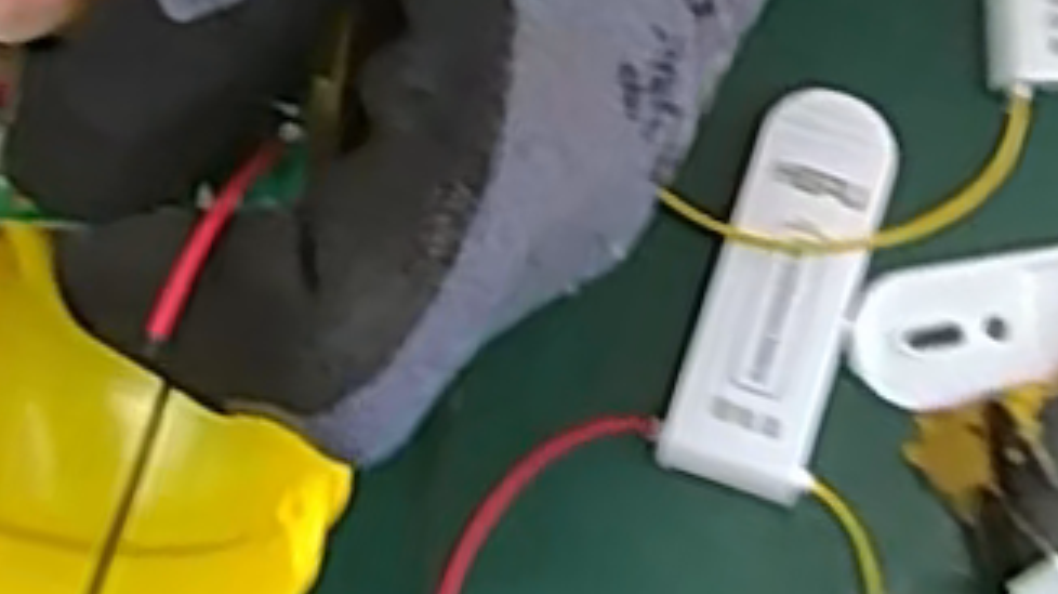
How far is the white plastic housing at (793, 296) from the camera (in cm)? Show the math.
Edges: (847, 94), (723, 487)
Real size ≈ 5.9 cm
Size in pixels = √((847 − 723)² + (487 − 94)²) = 412 px
Focal length ≈ 1870 px
Depth = focal length × real size ÷ size in pixels = 1870 × 5.9 ÷ 412 = 26.8 cm
